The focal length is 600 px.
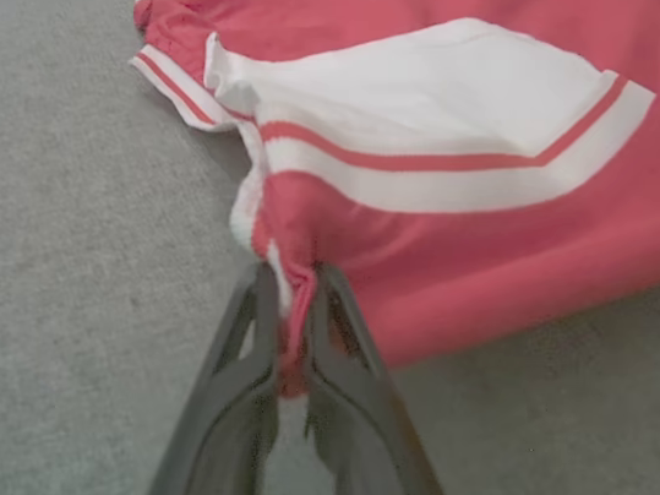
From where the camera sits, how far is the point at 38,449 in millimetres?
120

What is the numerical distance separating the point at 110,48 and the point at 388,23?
11.3cm

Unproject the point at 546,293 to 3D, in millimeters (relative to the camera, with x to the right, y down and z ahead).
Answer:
(47, 10, 134)

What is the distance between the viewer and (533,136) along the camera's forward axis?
0.599 ft

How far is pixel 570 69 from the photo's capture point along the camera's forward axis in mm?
210

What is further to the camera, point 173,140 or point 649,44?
point 649,44

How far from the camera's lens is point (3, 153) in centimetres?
18.2

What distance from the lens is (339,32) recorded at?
0.233m

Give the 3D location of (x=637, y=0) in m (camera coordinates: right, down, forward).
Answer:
(0.138, -0.112, 0.273)

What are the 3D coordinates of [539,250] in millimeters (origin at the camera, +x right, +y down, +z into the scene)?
(49, 1, 145)

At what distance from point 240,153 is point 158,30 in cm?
8.2

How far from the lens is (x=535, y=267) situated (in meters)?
0.137

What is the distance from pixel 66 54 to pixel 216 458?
0.214 metres

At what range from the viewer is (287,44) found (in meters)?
0.224

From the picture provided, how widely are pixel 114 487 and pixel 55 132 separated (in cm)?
12.3

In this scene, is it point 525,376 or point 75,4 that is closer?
point 525,376

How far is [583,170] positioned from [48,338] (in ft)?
0.486

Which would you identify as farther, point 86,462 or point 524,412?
point 524,412

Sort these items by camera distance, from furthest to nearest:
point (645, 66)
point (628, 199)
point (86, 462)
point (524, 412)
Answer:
point (645, 66) → point (628, 199) → point (524, 412) → point (86, 462)

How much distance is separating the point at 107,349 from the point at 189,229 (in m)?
0.043

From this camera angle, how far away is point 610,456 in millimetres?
136

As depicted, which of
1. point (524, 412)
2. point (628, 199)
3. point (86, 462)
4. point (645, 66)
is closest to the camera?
point (86, 462)

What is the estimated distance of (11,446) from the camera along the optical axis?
12.0cm
